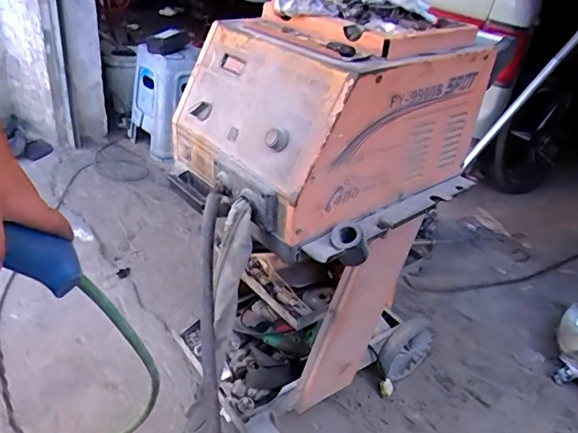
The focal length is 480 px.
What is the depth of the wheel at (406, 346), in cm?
128.7
